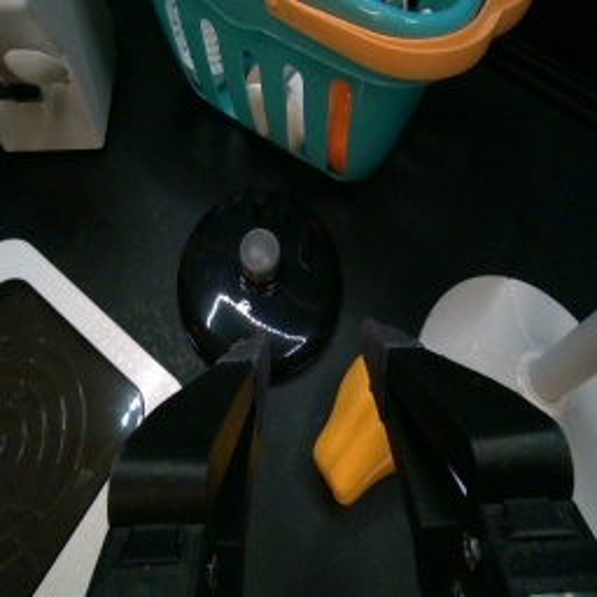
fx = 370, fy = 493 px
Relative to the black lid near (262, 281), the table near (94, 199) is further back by 0.046 m.
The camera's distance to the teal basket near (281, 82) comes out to 0.241 m.
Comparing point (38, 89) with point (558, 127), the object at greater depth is point (558, 127).
